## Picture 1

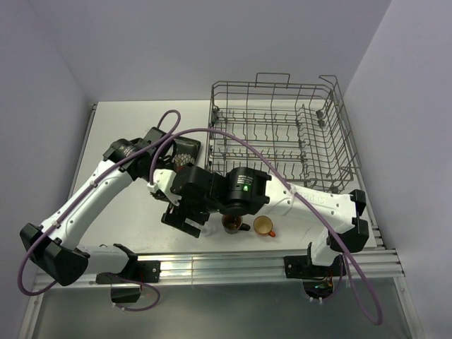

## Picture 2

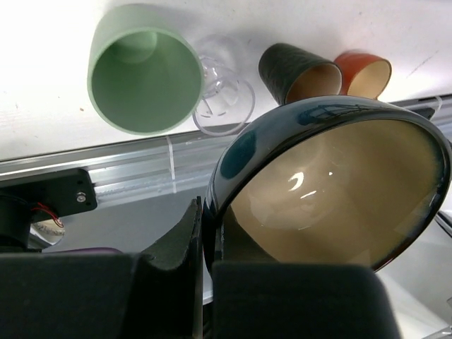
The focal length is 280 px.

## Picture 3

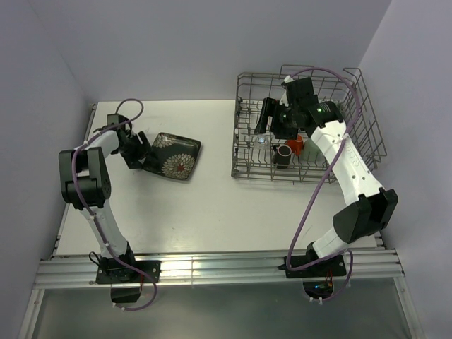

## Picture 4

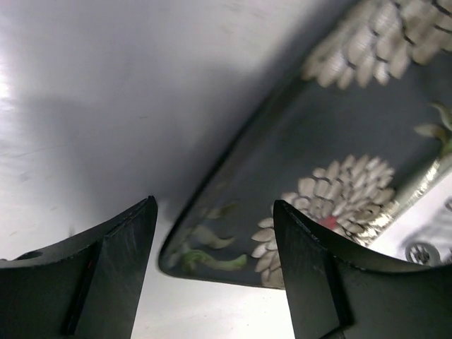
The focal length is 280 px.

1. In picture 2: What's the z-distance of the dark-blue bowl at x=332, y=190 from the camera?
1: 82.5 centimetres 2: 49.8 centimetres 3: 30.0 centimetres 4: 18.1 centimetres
4
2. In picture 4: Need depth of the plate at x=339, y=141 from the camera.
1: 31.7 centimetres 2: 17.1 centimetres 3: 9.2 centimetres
2
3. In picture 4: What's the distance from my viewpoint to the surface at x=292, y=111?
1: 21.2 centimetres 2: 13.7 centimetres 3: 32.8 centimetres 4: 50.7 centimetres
2
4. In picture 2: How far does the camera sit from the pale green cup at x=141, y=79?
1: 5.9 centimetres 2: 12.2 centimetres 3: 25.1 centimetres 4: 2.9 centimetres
3
